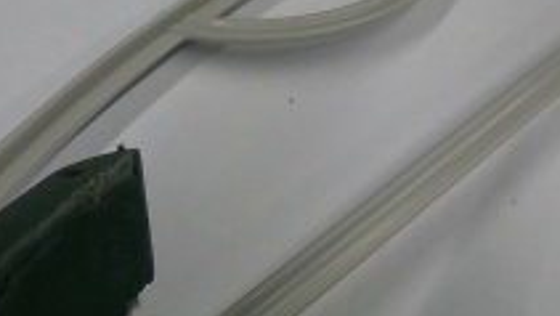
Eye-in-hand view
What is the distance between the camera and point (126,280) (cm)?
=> 8.4 cm.
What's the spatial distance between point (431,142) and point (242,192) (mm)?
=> 57 mm.
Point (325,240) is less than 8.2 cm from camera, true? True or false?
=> False.
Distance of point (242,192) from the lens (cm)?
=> 16.3 cm.
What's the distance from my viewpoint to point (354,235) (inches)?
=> 6.1 in.
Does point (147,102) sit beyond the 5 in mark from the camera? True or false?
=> True.
